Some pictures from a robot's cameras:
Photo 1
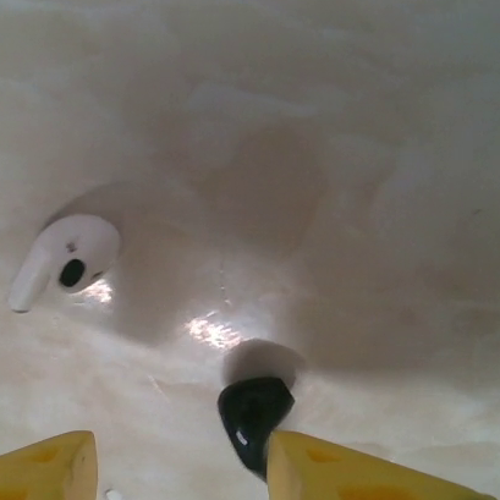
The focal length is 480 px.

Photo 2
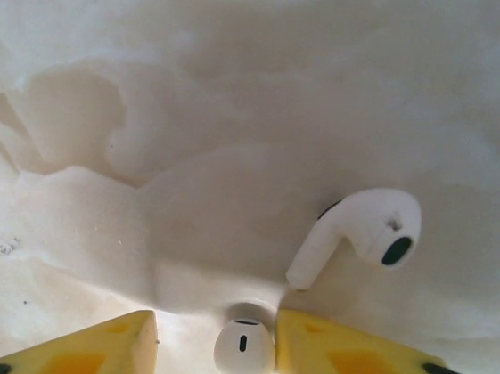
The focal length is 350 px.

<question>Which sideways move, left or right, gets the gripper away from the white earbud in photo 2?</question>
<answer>left</answer>
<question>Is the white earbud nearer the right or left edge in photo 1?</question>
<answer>left</answer>
